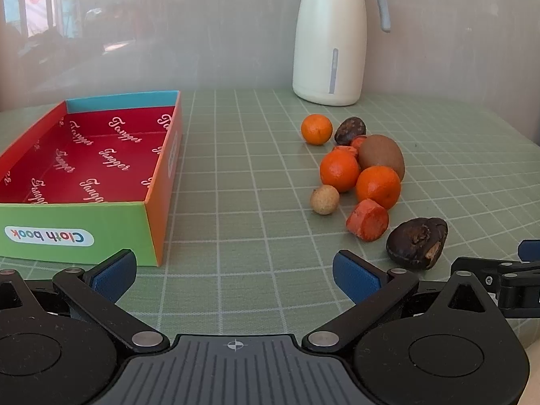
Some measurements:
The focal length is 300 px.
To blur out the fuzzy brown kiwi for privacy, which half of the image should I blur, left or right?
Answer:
right
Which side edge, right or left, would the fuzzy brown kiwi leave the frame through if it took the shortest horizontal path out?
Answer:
right
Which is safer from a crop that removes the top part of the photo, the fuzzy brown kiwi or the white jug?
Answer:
the fuzzy brown kiwi
